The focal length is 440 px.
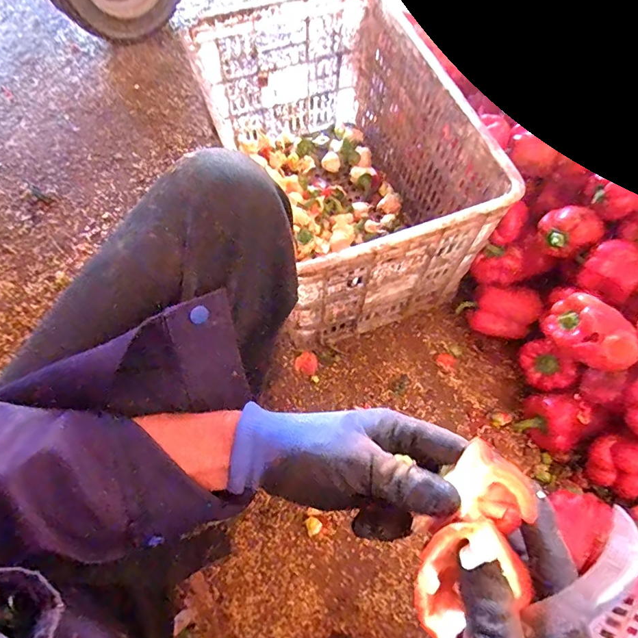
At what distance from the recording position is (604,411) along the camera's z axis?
644mm

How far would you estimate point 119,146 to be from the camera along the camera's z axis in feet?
3.32

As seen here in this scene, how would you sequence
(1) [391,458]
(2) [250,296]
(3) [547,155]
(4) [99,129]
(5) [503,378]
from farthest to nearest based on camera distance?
(4) [99,129], (5) [503,378], (3) [547,155], (2) [250,296], (1) [391,458]

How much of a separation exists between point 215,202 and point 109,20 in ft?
3.52

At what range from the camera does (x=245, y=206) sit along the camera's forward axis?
336mm

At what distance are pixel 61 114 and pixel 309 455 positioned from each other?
109.9cm

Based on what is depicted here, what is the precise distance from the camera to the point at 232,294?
0.34 metres

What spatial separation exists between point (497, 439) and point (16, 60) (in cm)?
138.1

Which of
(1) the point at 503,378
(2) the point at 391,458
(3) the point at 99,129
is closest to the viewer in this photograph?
(2) the point at 391,458

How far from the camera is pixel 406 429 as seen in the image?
11.75 inches

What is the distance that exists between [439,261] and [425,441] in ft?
1.41

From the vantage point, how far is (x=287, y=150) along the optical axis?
0.96 metres

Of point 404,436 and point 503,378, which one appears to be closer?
point 404,436

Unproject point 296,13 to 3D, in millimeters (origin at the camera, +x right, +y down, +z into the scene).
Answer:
(-39, -528, 770)

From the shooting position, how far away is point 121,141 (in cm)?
101.7

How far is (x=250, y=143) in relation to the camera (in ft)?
3.13

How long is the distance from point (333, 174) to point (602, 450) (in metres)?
0.71

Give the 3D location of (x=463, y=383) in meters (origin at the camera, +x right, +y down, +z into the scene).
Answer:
(0.259, 0.115, 0.778)

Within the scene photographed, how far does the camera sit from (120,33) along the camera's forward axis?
1100mm

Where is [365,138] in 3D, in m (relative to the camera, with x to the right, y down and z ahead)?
(0.103, -0.400, 0.982)

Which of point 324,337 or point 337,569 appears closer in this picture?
point 337,569

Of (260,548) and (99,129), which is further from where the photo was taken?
(99,129)

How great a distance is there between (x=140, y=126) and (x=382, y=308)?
78.3 cm
